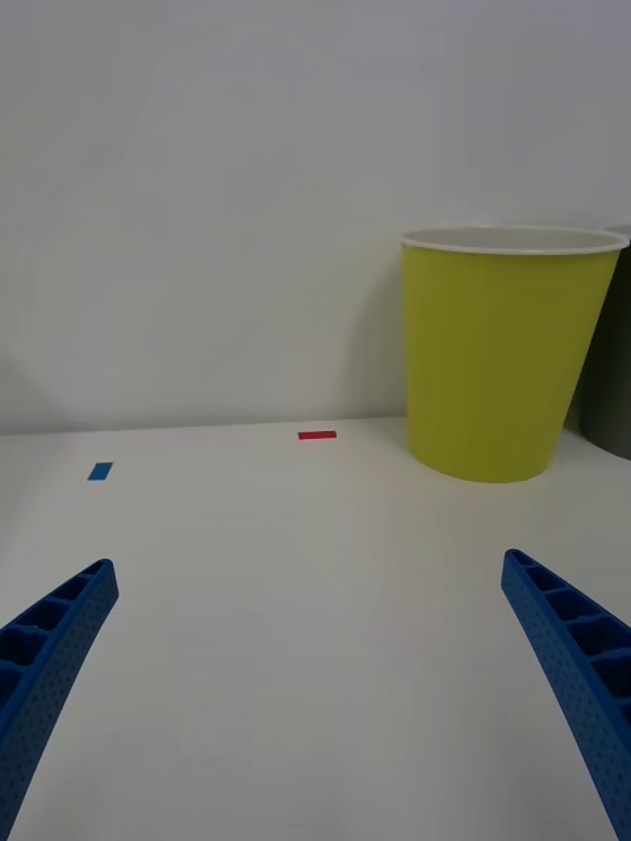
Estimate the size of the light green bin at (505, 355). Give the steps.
Physical span ≈ 28.1 cm
Edge pixels: (514, 227), (514, 481)
Apparent span = 481 − 227 = 254 px
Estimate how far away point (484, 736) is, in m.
0.284
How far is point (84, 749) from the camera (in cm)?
27.7
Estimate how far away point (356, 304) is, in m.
0.611
